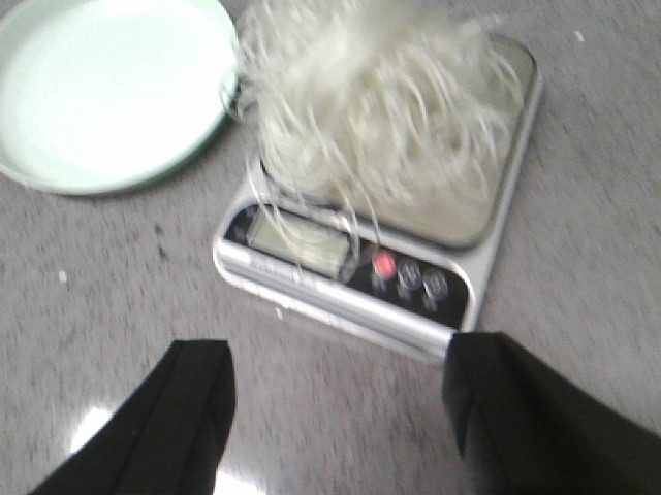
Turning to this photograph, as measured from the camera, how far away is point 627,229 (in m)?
0.307

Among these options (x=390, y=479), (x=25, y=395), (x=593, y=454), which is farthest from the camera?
(x=25, y=395)

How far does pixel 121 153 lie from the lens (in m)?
0.337

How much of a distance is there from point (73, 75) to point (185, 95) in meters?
0.085

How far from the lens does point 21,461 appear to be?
270mm

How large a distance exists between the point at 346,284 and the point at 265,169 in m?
0.081

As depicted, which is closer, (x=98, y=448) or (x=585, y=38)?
(x=98, y=448)

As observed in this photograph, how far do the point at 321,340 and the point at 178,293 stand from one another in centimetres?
9.0

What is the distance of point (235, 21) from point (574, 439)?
0.381 m

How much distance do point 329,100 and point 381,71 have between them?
0.089 ft

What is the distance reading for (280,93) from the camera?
261mm

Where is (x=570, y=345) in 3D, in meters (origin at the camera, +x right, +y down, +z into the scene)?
(0.133, 0.061, 0.281)

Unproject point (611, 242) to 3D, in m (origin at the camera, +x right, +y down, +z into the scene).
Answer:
(0.168, 0.004, 0.304)

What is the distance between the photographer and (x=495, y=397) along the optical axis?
0.089 metres

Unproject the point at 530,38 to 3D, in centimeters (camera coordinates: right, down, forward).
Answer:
(14.6, -14.2, 36.9)

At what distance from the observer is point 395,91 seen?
0.766 ft

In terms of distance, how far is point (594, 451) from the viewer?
0.070m

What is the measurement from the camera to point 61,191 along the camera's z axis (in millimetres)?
309

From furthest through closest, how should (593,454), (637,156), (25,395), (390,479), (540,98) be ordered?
(540,98) > (637,156) > (25,395) > (390,479) > (593,454)

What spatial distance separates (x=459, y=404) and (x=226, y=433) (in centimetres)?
4.7

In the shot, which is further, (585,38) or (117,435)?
(585,38)

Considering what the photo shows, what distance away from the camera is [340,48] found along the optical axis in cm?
23.6
